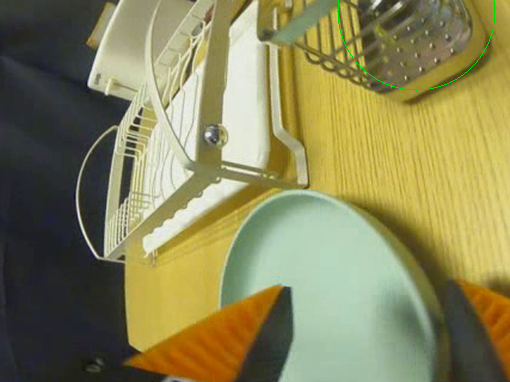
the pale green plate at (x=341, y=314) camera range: 8.6 inches
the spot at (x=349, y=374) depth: 8.0 inches
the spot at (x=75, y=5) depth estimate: 33.2 inches
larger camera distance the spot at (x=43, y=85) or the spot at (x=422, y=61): the spot at (x=43, y=85)
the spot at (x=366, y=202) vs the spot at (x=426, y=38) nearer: the spot at (x=426, y=38)
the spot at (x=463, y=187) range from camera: 6.6 inches
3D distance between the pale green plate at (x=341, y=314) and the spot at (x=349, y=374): 1.7 inches
